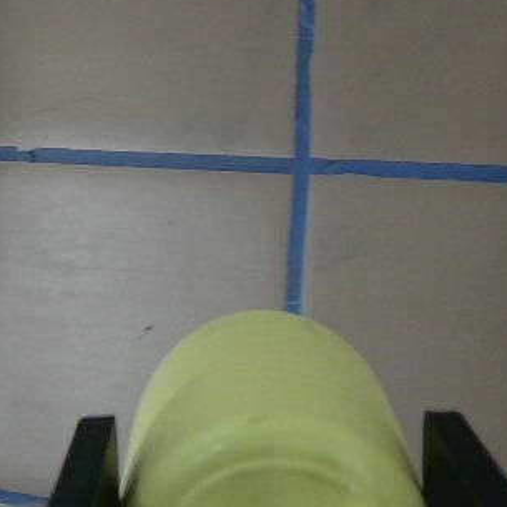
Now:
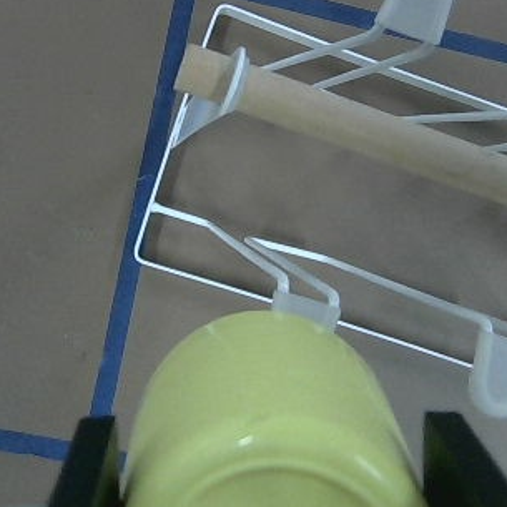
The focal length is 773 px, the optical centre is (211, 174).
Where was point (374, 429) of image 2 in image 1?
moved
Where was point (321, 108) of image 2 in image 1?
out of view
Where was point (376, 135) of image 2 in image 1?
out of view
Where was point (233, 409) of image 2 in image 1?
moved
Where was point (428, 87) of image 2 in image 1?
out of view
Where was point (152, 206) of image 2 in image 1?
out of view
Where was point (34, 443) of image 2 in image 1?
out of view
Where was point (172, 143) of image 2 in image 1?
out of view
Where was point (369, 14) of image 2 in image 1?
out of view
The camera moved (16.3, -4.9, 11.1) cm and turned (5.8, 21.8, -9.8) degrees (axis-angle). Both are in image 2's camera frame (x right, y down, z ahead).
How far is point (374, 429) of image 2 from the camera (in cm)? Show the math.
Same point in image 1: it moved, so can't triangulate
Depth ≈ 14.8 cm
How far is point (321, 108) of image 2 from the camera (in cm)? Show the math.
Same point in image 1: out of view, so can't triangulate
Depth ≈ 21.0 cm
